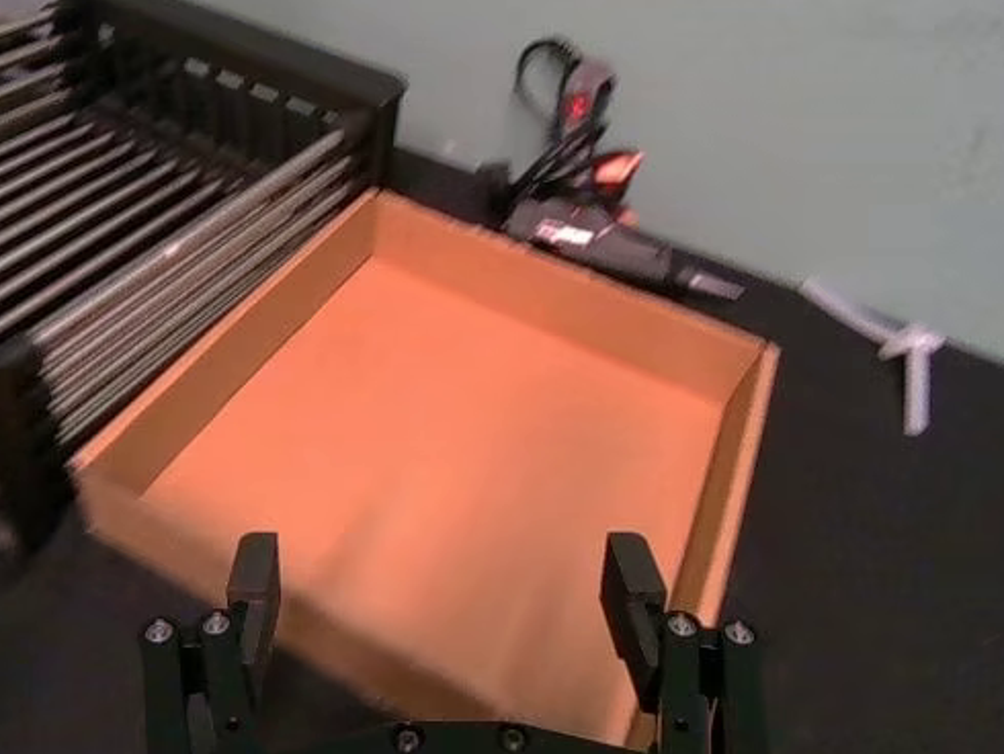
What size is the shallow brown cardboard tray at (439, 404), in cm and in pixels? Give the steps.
Real span ≈ 20.0 cm
Edges: (174, 366), (724, 582)
Span in the image = √((724 - 174)² + (582 - 366)²) = 591 px
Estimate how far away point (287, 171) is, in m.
0.332
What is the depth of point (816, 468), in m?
0.343
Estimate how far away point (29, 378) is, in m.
0.245
